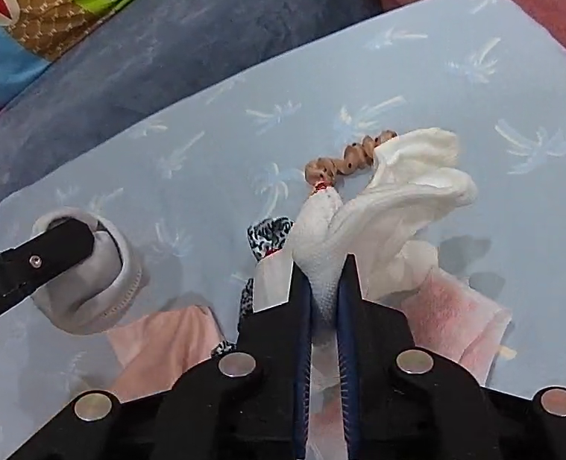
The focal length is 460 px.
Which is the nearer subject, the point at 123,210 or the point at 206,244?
the point at 206,244

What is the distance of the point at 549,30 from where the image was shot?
1.144ft

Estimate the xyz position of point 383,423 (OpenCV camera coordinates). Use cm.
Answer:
(1.7, 3.4, 7.4)

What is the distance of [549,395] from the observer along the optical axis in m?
0.070

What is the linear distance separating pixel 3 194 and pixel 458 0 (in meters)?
0.622

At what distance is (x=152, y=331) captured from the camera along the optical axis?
278mm

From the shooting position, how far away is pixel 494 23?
0.311 m

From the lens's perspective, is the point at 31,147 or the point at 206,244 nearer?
the point at 206,244

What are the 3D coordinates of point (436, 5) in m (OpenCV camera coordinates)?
(0.135, -0.196, 0.357)

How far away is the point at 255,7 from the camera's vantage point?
615mm

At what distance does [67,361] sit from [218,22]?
504 millimetres

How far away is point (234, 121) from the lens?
384 millimetres

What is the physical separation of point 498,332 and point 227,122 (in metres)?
0.287

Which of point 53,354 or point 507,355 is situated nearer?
point 507,355

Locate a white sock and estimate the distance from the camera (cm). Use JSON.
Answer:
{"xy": [381, 214], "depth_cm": 14.0}

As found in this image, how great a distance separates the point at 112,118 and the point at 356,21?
1.330ft

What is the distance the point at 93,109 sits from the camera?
0.591 m

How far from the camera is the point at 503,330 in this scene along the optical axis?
17.9cm
